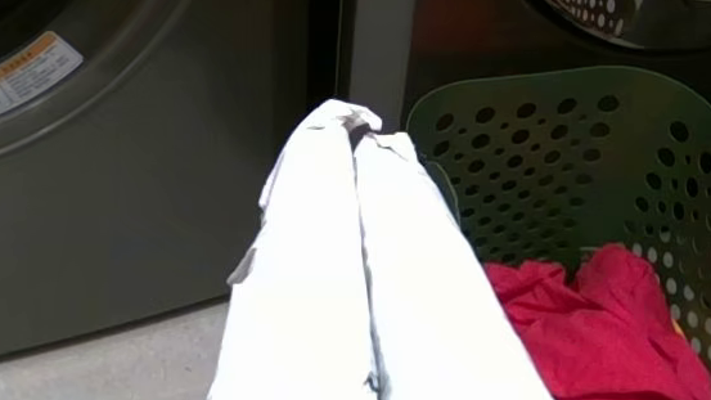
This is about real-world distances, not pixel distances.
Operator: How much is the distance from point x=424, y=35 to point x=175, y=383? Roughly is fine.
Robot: Around 43 centimetres, point to point.
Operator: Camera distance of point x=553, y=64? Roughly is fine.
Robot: Around 78 centimetres.
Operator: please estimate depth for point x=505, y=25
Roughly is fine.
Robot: Somewhere near 73 centimetres.
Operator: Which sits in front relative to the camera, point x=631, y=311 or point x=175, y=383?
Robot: The nearer one is point x=631, y=311.
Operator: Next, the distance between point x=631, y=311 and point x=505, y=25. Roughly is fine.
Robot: Around 26 centimetres, point to point.
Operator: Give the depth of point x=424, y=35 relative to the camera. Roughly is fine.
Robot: Estimated at 72 centimetres.
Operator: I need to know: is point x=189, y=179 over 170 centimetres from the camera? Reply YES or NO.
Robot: NO
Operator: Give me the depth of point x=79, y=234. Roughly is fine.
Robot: It's 76 centimetres away.
